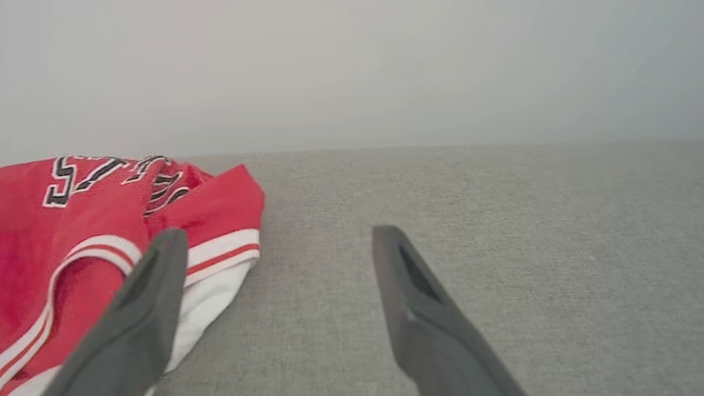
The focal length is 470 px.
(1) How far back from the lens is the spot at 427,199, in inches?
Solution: ~14.0in
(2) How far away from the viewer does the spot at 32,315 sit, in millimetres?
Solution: ~209mm
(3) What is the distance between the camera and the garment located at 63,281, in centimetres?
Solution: ~20.5cm
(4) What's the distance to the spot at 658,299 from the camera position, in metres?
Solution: ~0.274m
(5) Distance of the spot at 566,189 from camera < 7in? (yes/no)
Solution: no
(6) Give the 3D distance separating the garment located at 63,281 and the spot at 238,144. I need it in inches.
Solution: ~16.1in
